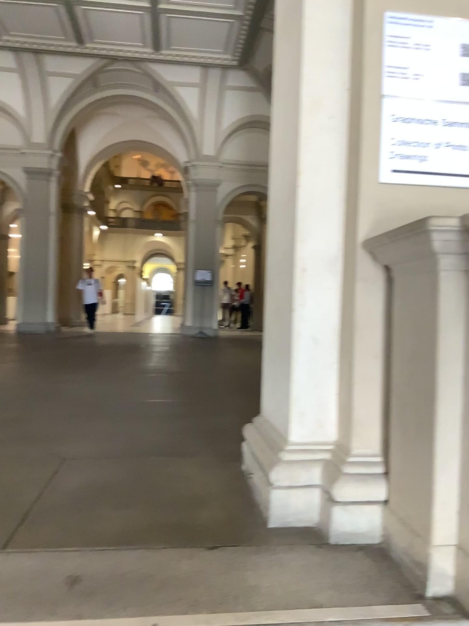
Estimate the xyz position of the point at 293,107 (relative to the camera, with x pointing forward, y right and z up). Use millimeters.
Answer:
(1959, 224, 744)

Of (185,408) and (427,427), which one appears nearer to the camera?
(427,427)

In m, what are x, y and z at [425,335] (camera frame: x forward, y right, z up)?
(1.58, 0.58, -0.09)

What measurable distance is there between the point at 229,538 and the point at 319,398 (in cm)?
58

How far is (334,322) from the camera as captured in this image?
6.37ft

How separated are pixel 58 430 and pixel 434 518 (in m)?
2.30

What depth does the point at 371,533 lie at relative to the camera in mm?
1705

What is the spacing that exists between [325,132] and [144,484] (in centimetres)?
160

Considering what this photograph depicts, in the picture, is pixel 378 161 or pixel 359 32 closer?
pixel 378 161

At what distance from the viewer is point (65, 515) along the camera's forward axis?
186cm

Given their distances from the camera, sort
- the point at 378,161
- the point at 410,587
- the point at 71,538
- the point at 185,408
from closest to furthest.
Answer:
1. the point at 410,587
2. the point at 71,538
3. the point at 378,161
4. the point at 185,408

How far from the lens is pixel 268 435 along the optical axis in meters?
2.17

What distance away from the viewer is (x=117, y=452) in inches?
106

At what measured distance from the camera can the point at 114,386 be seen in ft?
15.3

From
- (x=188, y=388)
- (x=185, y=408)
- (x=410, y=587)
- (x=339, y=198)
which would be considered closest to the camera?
(x=410, y=587)

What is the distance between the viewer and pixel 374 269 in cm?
184

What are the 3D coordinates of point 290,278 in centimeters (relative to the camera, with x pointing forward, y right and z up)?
(196, 21, 10)

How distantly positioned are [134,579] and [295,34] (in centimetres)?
192

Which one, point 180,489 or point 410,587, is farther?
point 180,489

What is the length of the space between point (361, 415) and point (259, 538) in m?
0.55

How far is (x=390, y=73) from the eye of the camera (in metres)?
1.86

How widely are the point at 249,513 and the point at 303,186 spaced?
4.09 ft

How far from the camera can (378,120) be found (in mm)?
1835
